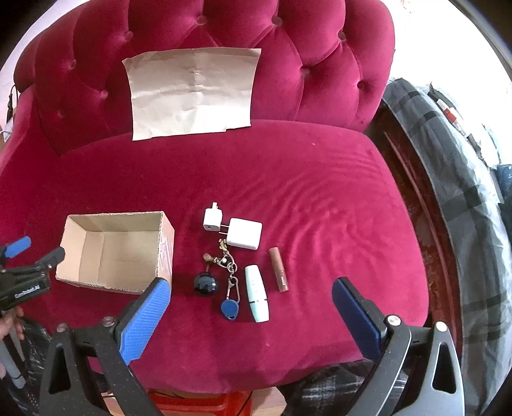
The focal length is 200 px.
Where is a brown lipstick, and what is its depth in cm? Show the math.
Pixel: (279, 269)
Endpoints: (273, 247), (284, 291)
Size in the image = √((284 - 273)² + (291 - 247)²) = 45 px
Actual size ≈ 7.3 cm
Distance = focal length · actual size / size in the image = 200 · 7.3 / 45 = 32.4 cm
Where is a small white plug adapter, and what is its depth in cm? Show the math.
Pixel: (212, 219)
Endpoints: (211, 231), (215, 202)
Size in the image = √((215 - 211)² + (231 - 202)²) = 29 px
Actual size ≈ 4.8 cm
Distance = focal length · actual size / size in the image = 200 · 4.8 / 29 = 33.1 cm
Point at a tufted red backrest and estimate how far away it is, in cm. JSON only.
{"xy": [304, 64], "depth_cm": 36.9}
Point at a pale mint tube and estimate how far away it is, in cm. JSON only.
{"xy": [257, 293], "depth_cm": 27.4}
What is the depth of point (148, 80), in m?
0.32
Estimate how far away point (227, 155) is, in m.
0.40
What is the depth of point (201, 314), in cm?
27.1
